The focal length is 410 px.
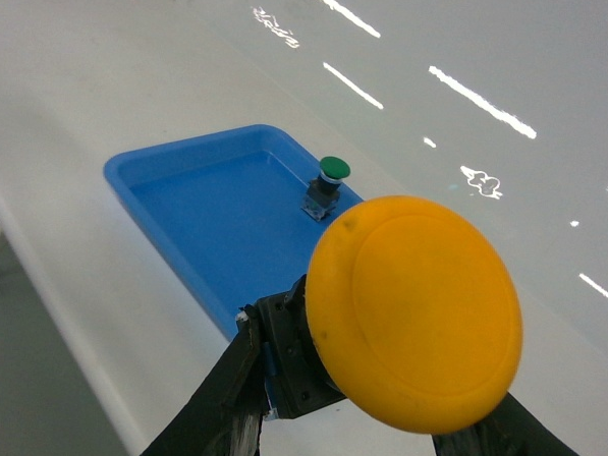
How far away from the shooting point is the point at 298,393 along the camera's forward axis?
8.4 centimetres

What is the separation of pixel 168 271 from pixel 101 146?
21.2 centimetres

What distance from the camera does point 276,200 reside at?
20.47 inches

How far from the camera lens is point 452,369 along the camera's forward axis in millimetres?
60

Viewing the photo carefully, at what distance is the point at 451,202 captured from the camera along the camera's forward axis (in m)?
0.63

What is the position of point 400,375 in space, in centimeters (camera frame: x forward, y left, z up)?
(5.8, -1.4, -2.1)

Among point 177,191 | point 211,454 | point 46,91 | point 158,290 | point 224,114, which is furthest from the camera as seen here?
point 224,114

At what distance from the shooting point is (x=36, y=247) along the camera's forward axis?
372mm

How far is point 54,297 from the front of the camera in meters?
0.34

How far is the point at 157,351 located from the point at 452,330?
1.056 ft

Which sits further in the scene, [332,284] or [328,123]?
[328,123]

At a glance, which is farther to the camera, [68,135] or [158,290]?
[68,135]

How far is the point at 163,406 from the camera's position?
12.07 inches

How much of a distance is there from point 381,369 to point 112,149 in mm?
521

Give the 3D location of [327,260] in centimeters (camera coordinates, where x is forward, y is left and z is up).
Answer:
(6.3, -0.4, -0.5)

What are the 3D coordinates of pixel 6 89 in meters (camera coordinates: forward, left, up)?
(0.523, 0.382, 0.179)

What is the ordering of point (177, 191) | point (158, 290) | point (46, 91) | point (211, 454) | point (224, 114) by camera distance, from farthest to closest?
point (224, 114) → point (46, 91) → point (177, 191) → point (158, 290) → point (211, 454)

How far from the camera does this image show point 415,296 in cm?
6.2

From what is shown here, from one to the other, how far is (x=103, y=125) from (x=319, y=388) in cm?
54.3

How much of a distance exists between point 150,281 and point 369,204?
0.35 meters

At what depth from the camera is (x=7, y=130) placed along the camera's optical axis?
471mm

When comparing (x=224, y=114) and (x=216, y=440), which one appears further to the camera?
(x=224, y=114)

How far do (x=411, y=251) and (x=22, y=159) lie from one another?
1.664ft
